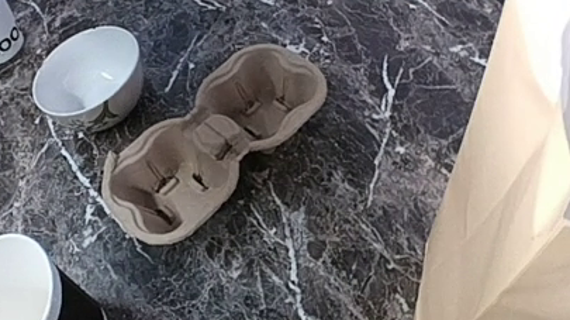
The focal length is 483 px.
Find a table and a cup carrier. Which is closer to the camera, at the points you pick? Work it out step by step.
Table: pixel (362, 9), depth: about 51.4 cm
Cup carrier: pixel (214, 142), depth: about 39.3 cm
Depths: 39.3 < 51.4
Closer to the camera: cup carrier
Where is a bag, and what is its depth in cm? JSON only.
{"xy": [559, 291], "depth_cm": 11.8}
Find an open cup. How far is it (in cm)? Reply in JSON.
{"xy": [24, 305], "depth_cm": 27.4}
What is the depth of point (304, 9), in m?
0.528
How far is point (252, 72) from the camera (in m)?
0.451
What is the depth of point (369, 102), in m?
0.447
